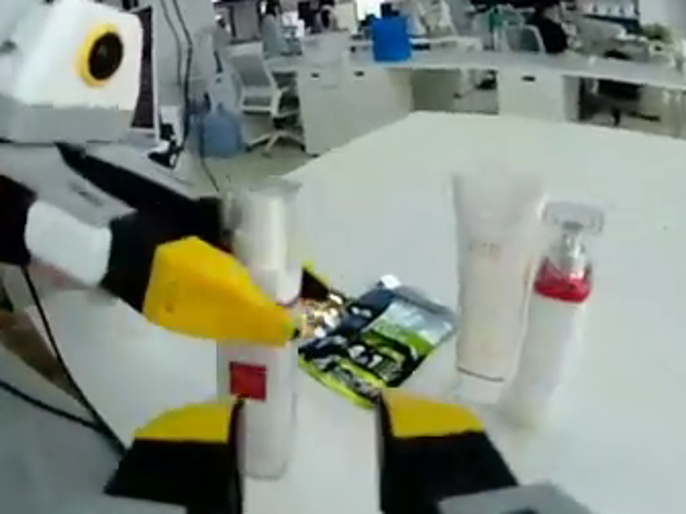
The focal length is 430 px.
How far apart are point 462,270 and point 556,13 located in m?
5.04

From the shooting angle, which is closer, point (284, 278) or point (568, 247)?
point (284, 278)

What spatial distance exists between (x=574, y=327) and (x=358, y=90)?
9.414 feet

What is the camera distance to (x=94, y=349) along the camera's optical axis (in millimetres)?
419

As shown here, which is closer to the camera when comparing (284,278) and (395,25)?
(284,278)

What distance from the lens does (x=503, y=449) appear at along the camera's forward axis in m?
0.28

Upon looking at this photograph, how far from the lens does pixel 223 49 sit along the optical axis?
351.6cm

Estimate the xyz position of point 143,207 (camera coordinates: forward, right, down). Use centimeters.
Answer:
(17.8, -9.0, -2.1)

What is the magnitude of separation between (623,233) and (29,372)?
71.1cm

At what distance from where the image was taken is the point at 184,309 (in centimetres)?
12.7

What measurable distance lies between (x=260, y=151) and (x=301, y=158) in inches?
19.88

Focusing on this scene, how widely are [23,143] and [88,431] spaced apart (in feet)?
0.93

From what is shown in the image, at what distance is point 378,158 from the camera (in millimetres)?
901

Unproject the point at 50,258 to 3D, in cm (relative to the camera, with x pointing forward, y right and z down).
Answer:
(12.5, -10.2, 0.3)

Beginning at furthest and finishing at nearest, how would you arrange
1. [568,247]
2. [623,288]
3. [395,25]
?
[395,25]
[623,288]
[568,247]

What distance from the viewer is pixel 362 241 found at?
1.907 feet

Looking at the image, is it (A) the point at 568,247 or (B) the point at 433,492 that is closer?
(B) the point at 433,492

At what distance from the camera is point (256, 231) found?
0.454 ft

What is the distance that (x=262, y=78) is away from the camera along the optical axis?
3.36m

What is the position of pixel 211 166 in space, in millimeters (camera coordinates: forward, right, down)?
(3485, -1127, -768)

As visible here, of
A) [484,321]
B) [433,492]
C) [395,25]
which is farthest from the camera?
[395,25]

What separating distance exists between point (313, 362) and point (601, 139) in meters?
0.89

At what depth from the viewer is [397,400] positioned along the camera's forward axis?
11.2 cm
